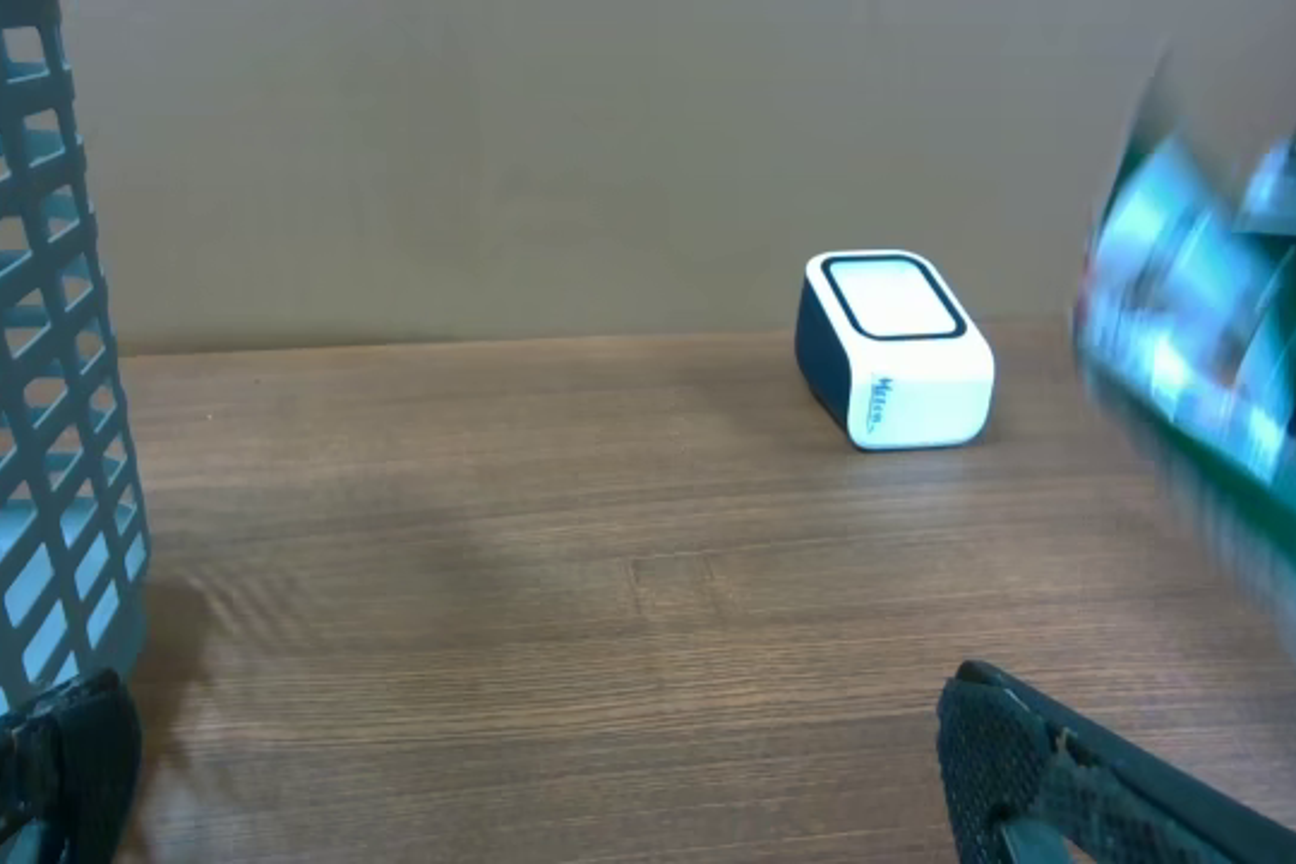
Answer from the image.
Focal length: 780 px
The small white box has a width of 120 mm.
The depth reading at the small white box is 449 mm.
